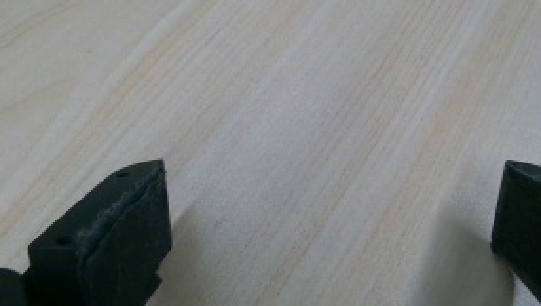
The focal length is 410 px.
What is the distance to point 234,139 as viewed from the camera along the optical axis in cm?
11.9

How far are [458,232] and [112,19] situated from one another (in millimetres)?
128

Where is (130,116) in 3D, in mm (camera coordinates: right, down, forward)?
(-41, -11, 124)

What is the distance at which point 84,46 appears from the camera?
0.138m

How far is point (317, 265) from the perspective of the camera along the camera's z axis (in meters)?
0.101

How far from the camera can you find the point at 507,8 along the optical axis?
0.138 metres

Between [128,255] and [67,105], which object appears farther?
[67,105]

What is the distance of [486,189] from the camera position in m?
0.107

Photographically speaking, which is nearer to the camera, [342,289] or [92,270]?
[92,270]

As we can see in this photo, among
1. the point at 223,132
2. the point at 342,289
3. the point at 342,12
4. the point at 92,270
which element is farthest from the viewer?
the point at 342,12

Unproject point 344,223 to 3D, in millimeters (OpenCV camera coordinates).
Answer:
(19, 18, 105)

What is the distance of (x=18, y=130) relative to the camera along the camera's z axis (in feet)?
0.406

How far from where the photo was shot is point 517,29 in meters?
0.133

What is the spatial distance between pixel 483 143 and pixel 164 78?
97 mm

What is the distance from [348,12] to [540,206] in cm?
9.2

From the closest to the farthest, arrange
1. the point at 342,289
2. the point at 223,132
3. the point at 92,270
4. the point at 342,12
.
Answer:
the point at 92,270
the point at 342,289
the point at 223,132
the point at 342,12

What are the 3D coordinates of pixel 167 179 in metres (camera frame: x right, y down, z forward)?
(-0.028, 0.007, 0.114)

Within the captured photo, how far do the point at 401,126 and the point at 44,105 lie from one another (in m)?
0.106

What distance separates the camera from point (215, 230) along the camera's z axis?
106 mm

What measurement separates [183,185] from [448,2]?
109 mm

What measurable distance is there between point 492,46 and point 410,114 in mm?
41

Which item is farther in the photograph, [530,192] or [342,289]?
[342,289]

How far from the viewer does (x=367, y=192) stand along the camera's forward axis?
0.357 ft
